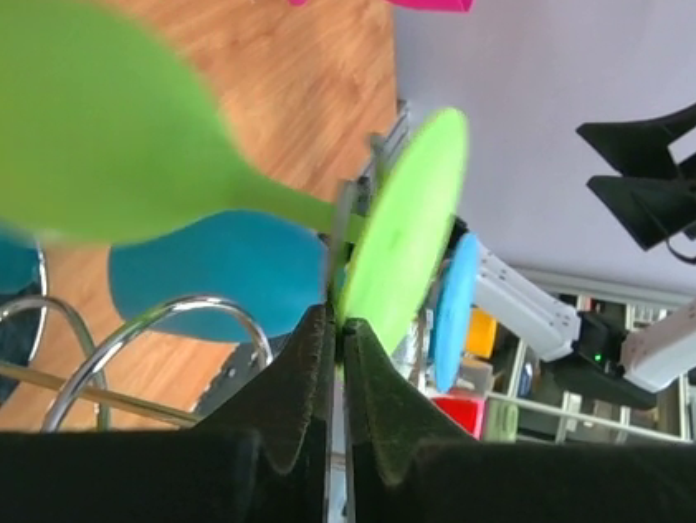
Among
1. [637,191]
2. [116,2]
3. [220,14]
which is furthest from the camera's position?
[637,191]

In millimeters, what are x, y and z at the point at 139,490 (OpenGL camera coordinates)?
(-10, -11, -32)

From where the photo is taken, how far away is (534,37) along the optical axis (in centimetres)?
88.7

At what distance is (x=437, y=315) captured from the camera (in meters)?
0.266

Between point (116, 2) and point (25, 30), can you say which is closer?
point (25, 30)

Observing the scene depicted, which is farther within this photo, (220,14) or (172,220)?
(220,14)

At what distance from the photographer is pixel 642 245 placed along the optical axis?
0.570 m

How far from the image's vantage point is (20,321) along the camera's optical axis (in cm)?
34.3

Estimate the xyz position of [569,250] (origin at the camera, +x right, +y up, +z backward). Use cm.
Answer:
(37.2, 1.9, -109.0)

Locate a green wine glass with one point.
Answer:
(33, 105)

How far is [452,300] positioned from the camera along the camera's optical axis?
277 millimetres

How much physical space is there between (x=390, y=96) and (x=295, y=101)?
0.323 meters

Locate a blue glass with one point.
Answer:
(214, 278)

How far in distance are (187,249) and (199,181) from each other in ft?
0.442

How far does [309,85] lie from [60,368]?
39.8cm

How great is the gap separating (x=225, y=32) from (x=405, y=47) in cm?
51.2

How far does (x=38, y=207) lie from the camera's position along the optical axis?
16.8 centimetres

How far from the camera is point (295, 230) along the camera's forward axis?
0.319m

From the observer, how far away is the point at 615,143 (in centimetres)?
61.6

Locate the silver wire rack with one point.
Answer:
[129,328]
